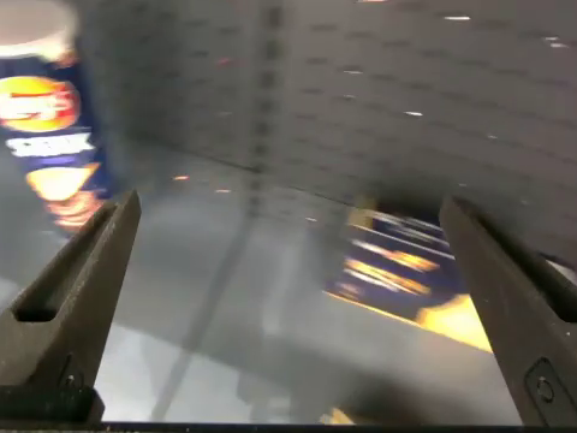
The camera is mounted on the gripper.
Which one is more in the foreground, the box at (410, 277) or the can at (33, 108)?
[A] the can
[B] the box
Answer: A
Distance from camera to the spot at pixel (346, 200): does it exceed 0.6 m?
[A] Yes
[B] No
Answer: B
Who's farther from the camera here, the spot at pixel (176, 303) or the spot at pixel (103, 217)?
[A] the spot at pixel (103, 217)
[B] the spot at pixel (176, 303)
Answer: B
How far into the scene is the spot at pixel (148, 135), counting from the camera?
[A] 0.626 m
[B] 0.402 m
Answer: B
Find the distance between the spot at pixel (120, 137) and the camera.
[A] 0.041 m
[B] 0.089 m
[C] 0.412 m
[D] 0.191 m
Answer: C
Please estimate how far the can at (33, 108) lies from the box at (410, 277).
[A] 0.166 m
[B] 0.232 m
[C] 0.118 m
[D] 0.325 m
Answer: D
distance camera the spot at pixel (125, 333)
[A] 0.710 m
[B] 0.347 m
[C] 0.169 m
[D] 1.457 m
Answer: B
